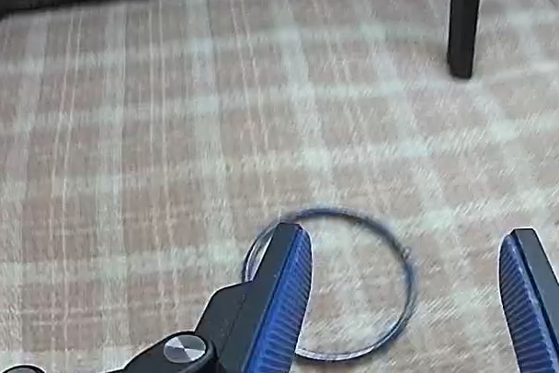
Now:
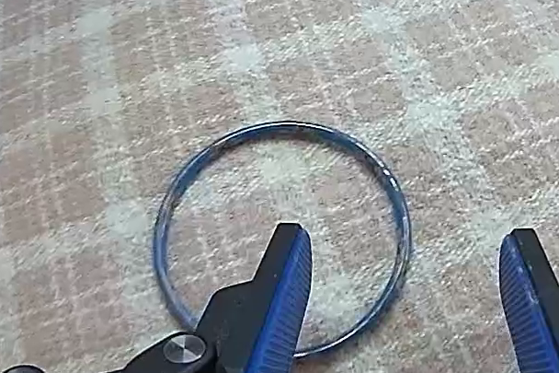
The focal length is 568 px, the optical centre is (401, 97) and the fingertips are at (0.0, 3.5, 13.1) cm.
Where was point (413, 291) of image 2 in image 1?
[411, 331]
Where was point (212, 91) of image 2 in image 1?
[294, 177]
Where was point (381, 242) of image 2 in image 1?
[395, 297]
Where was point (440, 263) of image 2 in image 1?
[431, 316]
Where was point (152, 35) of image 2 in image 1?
[251, 126]
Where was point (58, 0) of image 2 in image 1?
[173, 77]
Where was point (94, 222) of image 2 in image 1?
[197, 250]
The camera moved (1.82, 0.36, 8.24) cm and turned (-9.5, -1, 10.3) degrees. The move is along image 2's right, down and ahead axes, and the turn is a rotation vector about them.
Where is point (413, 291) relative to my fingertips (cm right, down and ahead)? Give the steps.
In image 1: (411, 331)
Lens distortion: too large to triangulate
Estimated depth ≈ 14.1 cm
Right of the camera ≈ 0.3 cm
Down from the camera ≈ 5.0 cm
From the fingertips = (right, down, depth) − fingertips = (0.3, 5.0, 14.1) − (0.0, 3.5, 13.1) = (0.3, 1.5, 1.0) cm
Would closing now pinch that exact spot? maybe
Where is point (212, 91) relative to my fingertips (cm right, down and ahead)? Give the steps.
In image 1: (294, 177)
Lens distortion: small
Corrected for the turn = (294, 177) rotated by (9.5, 1, -10.3) degrees = (313, 99)
Parallax in x = 313 − 212 = 101 px
Pixels from centre = 313 − 401 = -88 px
Depth = (focal length × move right − pixels from centre × move ahead) / parallax = (568 × 1.82 − (-88) × 8.24) / 101 = (1033.76 − (-725.12)) / 101 = 1758.88 / 101 = 17.4 cm
Right of the camera ≈ -6.0 cm
Down from the camera ≈ -0.2 cm
From the fingertips = (right, down, depth) − fingertips = (-6.0, -0.2, 17.4) − (0.0, 3.5, 13.1) = (-6.0, -3.7, 4.3) cm
Would closing now pinch that exact spot? no
